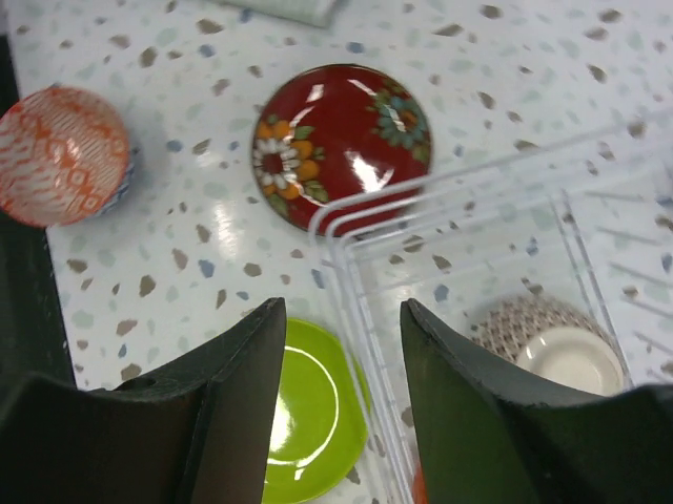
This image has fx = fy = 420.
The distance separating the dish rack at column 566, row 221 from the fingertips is 11.8 inches.
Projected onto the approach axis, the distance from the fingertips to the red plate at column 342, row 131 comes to 9.8 inches.
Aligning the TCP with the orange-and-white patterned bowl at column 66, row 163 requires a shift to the left.
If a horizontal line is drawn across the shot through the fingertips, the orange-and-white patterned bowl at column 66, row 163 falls above it.
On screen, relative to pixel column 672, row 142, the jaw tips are lower.
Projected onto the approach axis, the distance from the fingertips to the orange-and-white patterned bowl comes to 8.7 inches.
